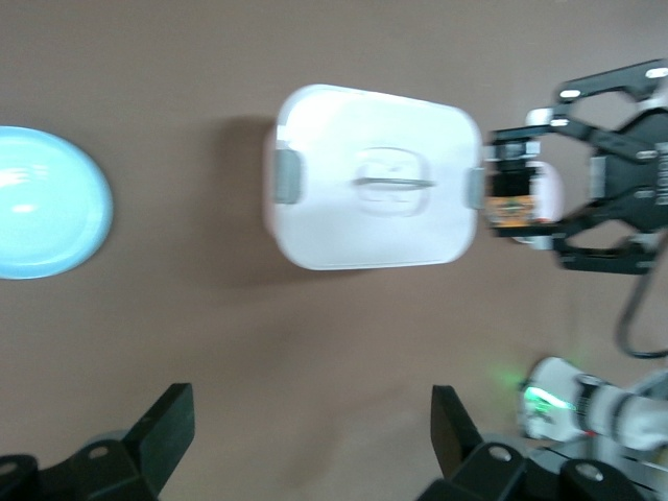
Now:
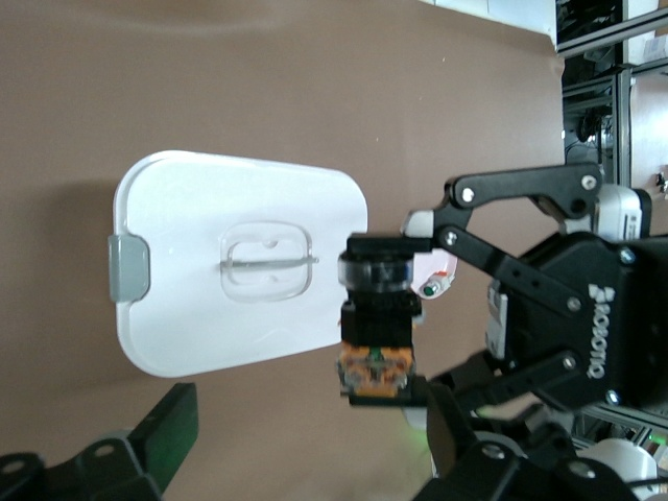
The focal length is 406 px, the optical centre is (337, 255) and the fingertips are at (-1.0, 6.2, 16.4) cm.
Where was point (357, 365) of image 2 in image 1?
[497, 209]
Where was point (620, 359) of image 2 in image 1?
out of view
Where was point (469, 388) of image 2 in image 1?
[574, 219]
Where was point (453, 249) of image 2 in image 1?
[562, 130]
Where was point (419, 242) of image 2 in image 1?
[538, 128]
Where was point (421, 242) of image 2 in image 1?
[539, 128]
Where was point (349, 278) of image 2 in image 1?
[493, 155]
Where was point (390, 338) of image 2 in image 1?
[524, 189]
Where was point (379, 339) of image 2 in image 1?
[515, 189]
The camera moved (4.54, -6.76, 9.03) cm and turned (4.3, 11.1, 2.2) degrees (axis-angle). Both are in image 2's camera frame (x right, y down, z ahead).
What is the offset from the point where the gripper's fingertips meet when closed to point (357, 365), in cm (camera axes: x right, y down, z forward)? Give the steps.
In image 1: (497, 209)
Lens distortion: small
Corrected for the turn = (497, 209) rotated by (-4.3, -11.1, -2.2) degrees = (410, 237)
Disparity in y = 237 - 365 = -128 px
Pixels from centre = 237 - 255 = -18 px
Depth = (focal length * move down - pixels from centre * move ahead) / disparity = (406 * (-6.76) - (-18) * 9.03) / (-128) = (-2744.56 - (-162.54)) / (-128) = -2582.02 / (-128) = 20.2 cm
Right of the camera = (x - centre x) * depth / focal length = (357 - 337) * 20.2 / 406 = 1.0 cm
Down from the camera = (y - centre y) * depth / focal length = (365 - 255) * 20.2 / 406 = 5.5 cm
From the fingertips = (right, down, depth) - fingertips = (1.0, 5.5, 20.2) - (-1.0, 6.2, 16.4) = (2.0, -0.7, 3.8) cm
Would closing now pinch that exact spot? no
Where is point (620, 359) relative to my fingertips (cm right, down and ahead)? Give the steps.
In image 1: out of view, so can't triangulate
Depth by eye ≈ 18.9 cm
Right of the camera ≈ 13.4 cm
Down from the camera ≈ 4.9 cm
From the fingertips = (right, down, depth) - fingertips = (13.4, 4.9, 18.9) - (-1.0, 6.2, 16.4) = (14.4, -1.3, 2.5) cm
Would closing now pinch that exact spot? no
